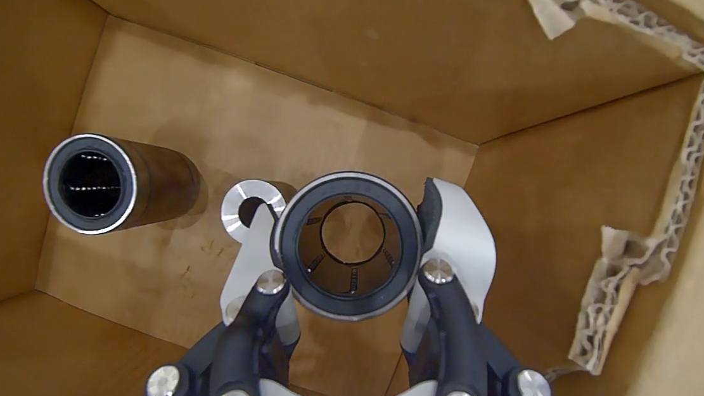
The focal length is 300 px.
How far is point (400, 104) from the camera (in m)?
0.19
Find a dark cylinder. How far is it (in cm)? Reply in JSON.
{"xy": [102, 184], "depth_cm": 16.9}
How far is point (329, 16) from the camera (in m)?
0.12
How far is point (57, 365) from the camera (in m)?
0.16
